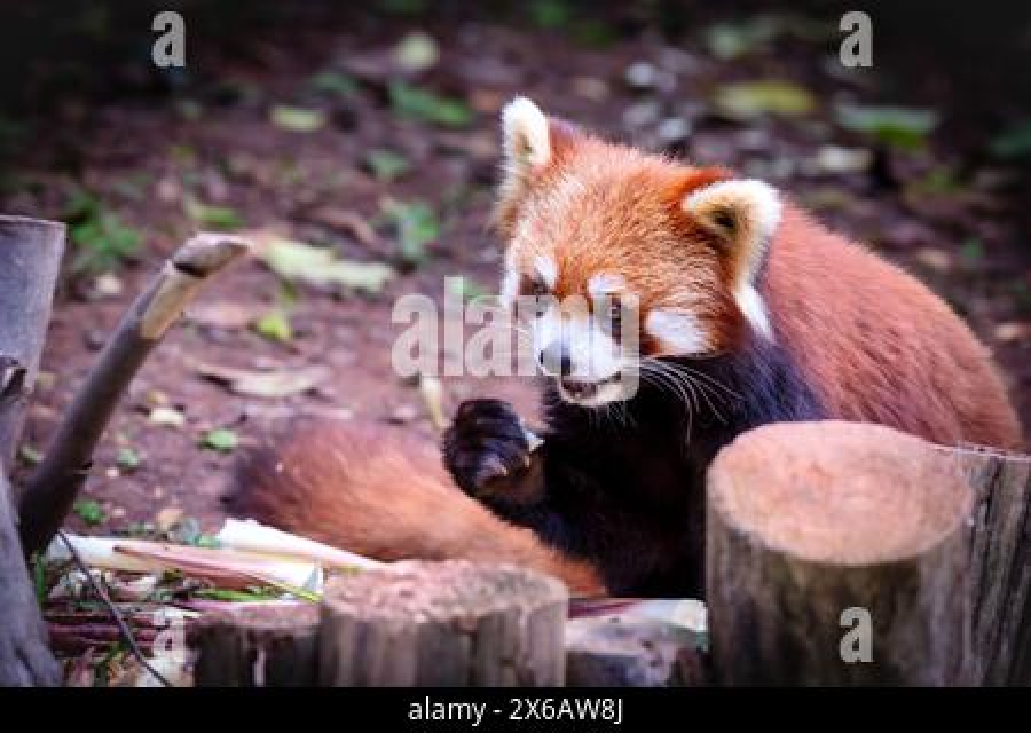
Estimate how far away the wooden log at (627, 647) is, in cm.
313.9
